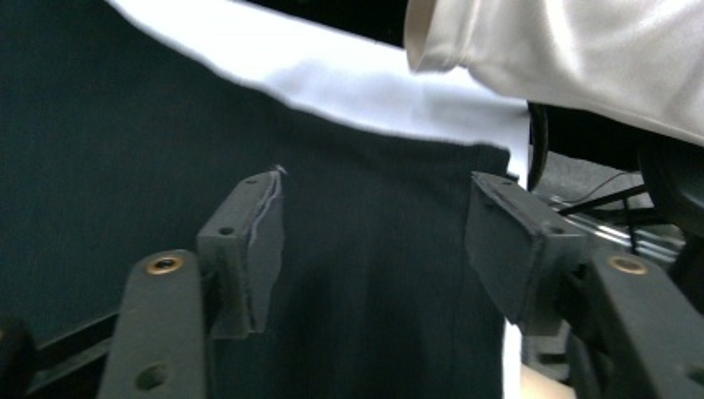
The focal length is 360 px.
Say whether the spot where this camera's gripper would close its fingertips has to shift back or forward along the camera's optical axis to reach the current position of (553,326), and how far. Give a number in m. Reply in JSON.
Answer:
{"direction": "back", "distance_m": 0.029}

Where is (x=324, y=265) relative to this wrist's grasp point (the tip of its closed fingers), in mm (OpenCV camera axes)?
(-23, 30, 65)

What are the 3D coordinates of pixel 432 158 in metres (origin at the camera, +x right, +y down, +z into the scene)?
(0.047, -0.024, 0.212)

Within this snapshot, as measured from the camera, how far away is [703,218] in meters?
0.18

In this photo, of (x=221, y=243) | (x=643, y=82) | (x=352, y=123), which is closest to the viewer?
(x=221, y=243)

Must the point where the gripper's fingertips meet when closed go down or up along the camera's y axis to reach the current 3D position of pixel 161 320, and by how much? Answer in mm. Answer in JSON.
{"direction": "down", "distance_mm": 18}

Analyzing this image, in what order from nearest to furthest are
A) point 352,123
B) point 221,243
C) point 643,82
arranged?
1. point 221,243
2. point 643,82
3. point 352,123

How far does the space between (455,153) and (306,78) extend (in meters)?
0.11

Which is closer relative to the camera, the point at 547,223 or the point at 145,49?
the point at 547,223

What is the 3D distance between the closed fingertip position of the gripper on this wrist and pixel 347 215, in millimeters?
79

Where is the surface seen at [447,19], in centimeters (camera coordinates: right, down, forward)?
(4.3, -8.1, 16.1)

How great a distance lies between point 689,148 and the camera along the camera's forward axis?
0.21 metres

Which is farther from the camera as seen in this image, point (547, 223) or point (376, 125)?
point (376, 125)

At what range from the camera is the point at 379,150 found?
210 mm

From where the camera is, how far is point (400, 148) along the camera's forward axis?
0.21 meters

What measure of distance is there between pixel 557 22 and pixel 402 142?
0.307 feet

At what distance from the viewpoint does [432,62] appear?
0.586ft

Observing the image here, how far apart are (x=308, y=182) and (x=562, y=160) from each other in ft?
4.22

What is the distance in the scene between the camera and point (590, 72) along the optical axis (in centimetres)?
16.1

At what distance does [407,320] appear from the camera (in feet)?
0.54

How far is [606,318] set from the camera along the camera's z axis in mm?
61

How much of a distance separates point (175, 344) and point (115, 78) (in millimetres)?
231

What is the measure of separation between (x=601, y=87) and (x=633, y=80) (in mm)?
12

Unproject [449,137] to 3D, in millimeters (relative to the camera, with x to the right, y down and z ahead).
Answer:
(63, -41, 235)

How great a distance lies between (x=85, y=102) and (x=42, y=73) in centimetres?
3.7

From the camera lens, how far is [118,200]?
0.608ft

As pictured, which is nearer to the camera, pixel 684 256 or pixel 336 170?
pixel 336 170
